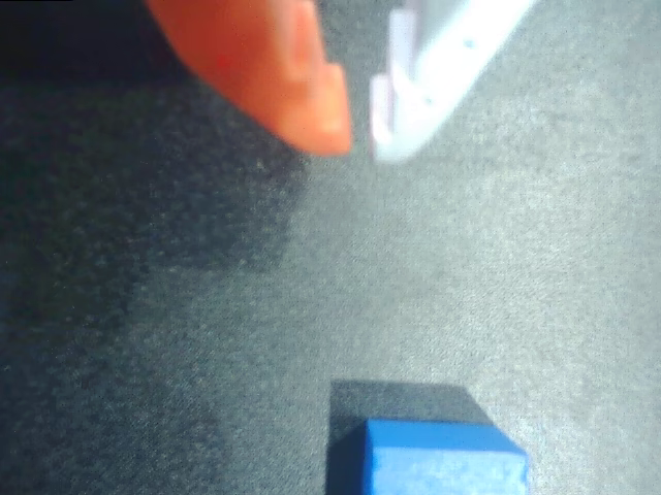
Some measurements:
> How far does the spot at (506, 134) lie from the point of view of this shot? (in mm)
157 mm or so.
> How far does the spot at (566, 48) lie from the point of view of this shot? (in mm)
158 mm or so.
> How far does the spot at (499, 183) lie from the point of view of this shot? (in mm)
156 mm or so.
